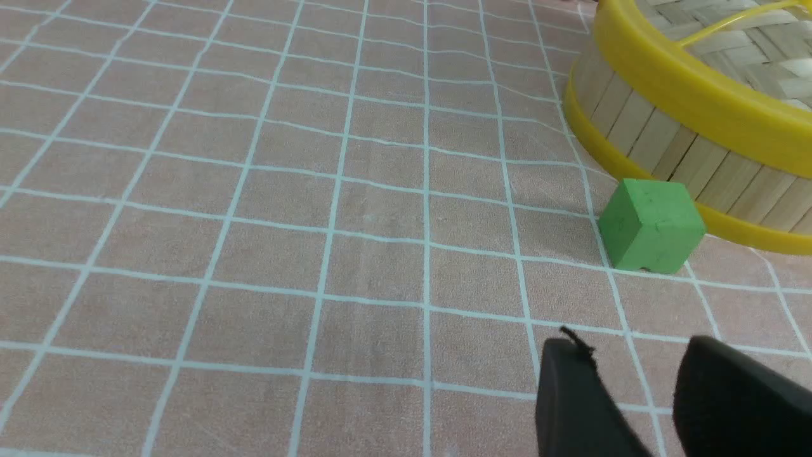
The green cube located at (649, 225) is at a depth of 277 mm.
To fit around the green cube located at (649, 225), the fingers should spread 54 mm.
The direct distance between the green cube located at (649, 225) and the basket located at (653, 137) works out to 70 mm.
From where the picture was taken, the basket located at (653, 137) is about 321 mm away.
